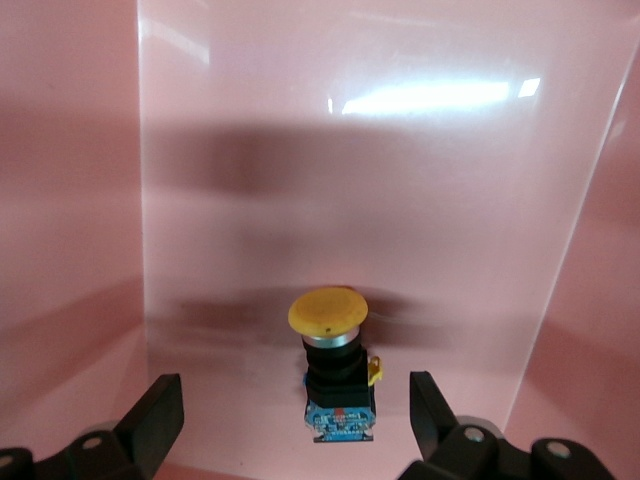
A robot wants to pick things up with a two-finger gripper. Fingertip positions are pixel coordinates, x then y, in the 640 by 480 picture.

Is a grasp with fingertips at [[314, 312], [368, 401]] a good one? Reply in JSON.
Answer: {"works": false, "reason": "too_narrow"}

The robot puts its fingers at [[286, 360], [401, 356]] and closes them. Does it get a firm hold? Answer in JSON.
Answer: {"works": true}

